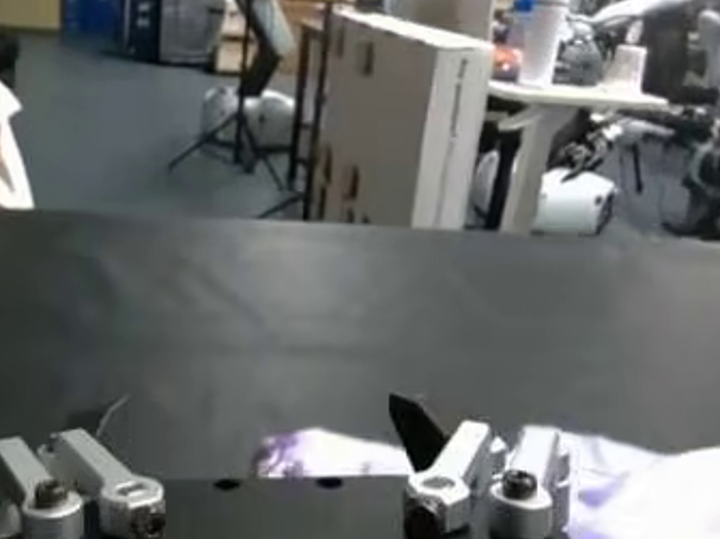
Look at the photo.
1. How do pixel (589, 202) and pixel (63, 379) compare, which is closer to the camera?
Pixel (63, 379)
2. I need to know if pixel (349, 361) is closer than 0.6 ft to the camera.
No
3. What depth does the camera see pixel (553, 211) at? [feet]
About 10 ft
